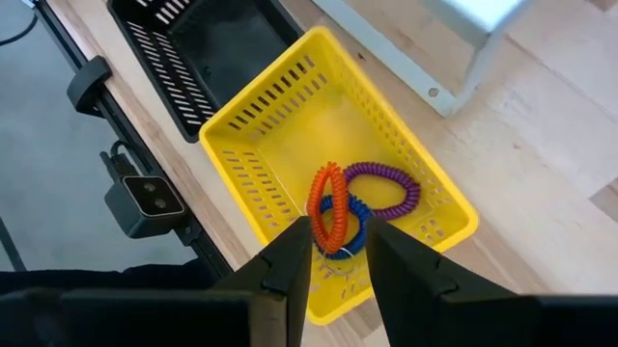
Prompt: Where along the depth axis is the yellow basket at 299,130, counting from the camera?
Response: 10.1 inches

Prompt: From the camera, how far is the blue coil at 350,226?
Response: 9.2 inches

Prompt: Could you check if the orange coil at 328,206 is closer to the camera than 4.4 inches?
Response: No

Prompt: how far away is the purple coil at 386,188 from the camera in this shot
Response: 9.2 inches

